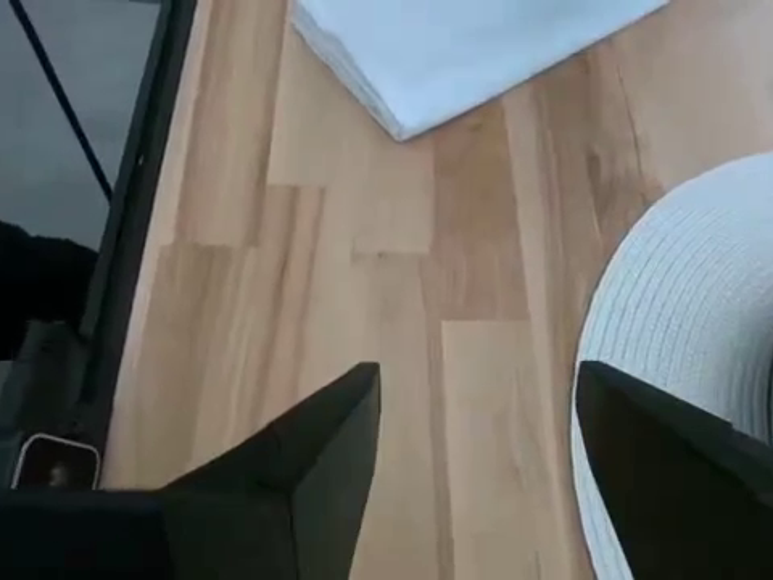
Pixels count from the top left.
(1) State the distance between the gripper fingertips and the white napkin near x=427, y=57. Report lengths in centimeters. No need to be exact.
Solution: 26 cm.
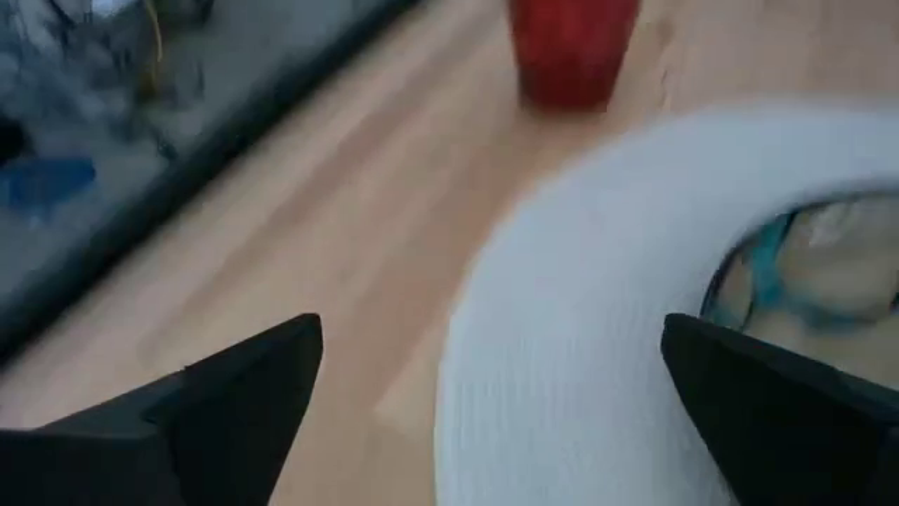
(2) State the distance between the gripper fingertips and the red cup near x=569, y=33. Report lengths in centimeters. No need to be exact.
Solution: 21 cm.
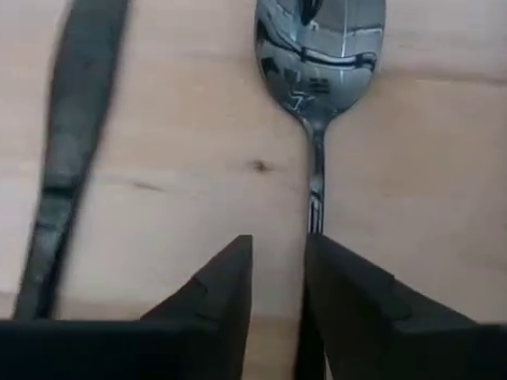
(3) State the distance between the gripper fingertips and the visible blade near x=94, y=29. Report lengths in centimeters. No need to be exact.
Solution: 10 cm.
